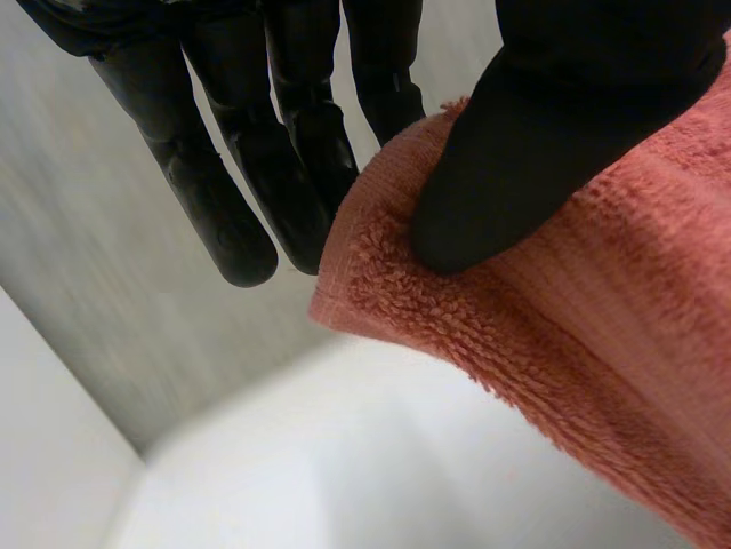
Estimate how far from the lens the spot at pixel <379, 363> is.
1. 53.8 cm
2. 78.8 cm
1
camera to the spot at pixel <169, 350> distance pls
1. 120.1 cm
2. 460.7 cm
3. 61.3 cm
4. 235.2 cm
3
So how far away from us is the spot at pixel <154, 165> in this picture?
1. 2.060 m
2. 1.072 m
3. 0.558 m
3
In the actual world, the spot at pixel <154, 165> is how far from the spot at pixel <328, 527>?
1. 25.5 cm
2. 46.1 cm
2
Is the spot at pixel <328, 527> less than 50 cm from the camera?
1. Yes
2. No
1
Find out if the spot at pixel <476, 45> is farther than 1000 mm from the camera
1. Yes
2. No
2
